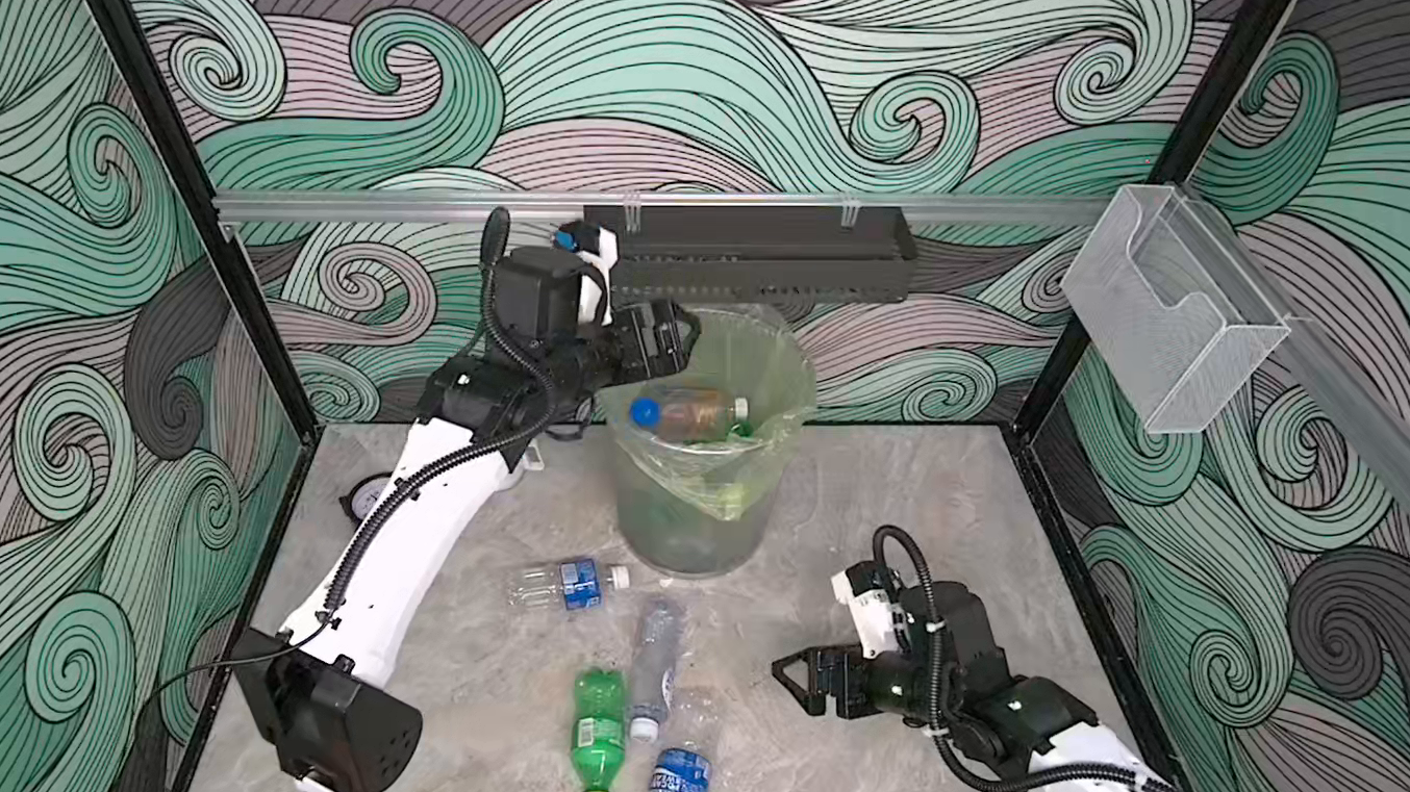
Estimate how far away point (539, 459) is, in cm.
114.6
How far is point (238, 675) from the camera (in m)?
0.472
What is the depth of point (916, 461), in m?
1.188
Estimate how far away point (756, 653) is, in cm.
97.1
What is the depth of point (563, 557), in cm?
106.2
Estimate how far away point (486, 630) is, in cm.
100.3
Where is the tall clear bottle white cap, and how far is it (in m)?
(663, 629), 0.983 m
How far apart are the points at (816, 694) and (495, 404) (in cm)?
41.5
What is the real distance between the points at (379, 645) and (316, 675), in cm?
8.5
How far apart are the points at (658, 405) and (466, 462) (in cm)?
36.4
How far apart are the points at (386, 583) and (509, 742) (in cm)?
47.7
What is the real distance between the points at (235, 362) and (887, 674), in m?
0.945
